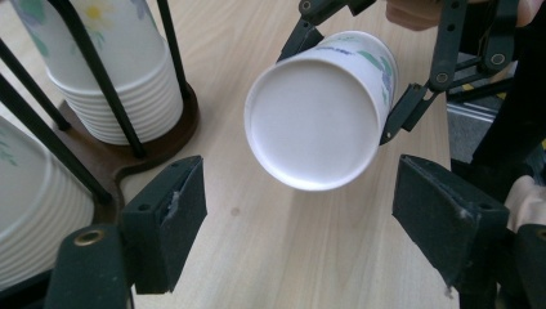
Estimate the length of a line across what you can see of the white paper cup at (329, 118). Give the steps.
Actual size ≈ 5.1 cm
Edge pixels: (297, 54), (358, 173)
Size in pixels = √((358 − 297)² + (173 − 54)²) = 134 px
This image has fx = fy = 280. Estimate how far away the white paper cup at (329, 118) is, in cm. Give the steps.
Distance = focal length × actual size / size in pixels = 280 × 5.1 / 134 = 10.7 cm
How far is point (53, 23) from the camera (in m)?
0.13
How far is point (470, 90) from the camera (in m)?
1.16
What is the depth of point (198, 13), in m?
0.33
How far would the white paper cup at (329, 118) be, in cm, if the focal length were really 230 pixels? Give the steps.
Distance = focal length × actual size / size in pixels = 230 × 5.1 / 134 = 8.8 cm
